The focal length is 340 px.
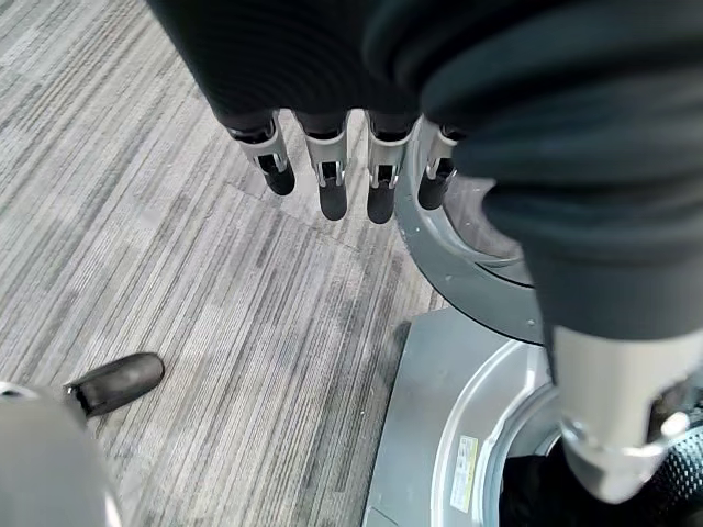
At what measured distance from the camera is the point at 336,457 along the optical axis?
588 millimetres

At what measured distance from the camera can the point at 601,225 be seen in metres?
0.050

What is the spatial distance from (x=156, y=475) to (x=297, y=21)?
57.9 cm

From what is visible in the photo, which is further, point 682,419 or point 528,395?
point 528,395

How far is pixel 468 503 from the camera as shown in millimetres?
421

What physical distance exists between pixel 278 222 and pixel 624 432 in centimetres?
60.3

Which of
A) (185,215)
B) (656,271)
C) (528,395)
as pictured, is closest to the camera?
(656,271)

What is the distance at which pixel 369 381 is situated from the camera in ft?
2.114

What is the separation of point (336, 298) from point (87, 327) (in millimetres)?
372

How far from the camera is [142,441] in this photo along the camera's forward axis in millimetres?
470

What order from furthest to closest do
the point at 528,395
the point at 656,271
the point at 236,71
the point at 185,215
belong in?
1. the point at 185,215
2. the point at 528,395
3. the point at 236,71
4. the point at 656,271

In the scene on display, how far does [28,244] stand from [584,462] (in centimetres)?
62.1

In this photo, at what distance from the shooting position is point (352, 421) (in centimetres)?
61.3

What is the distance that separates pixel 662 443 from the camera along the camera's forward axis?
6.9cm

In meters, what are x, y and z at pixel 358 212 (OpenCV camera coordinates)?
(0.000, -0.144, 0.710)

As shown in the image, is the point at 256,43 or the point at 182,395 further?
the point at 182,395

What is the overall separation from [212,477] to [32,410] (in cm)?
33.3

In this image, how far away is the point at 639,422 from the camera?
0.218 feet

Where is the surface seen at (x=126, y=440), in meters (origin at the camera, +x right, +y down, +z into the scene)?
(-0.310, 0.213, 0.462)

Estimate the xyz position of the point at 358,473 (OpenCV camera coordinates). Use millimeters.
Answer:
(0, 331, 596)

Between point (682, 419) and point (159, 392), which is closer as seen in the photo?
point (682, 419)

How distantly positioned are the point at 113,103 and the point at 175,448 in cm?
52.3

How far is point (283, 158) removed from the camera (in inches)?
5.58
